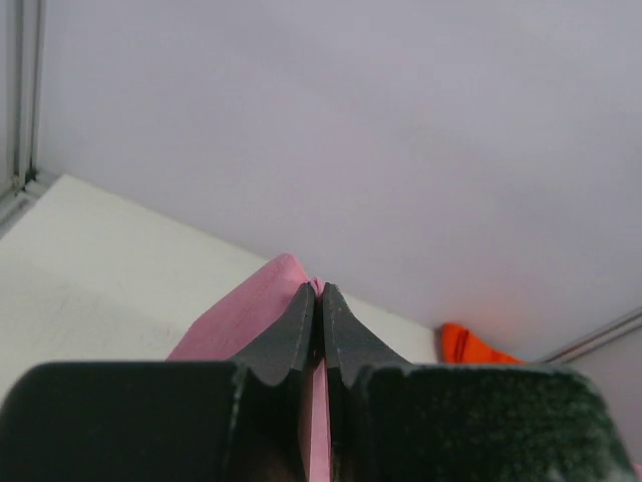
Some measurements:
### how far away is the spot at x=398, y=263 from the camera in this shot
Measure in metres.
0.796

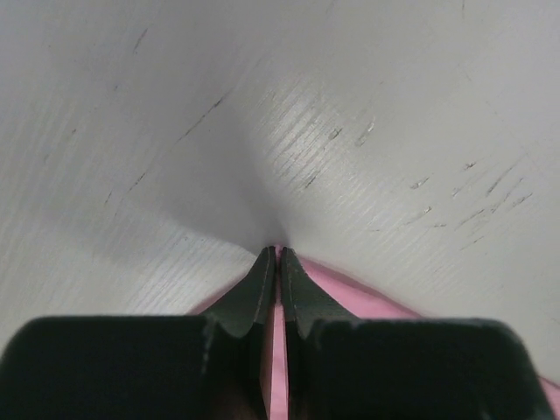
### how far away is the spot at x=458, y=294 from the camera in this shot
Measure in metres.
0.192

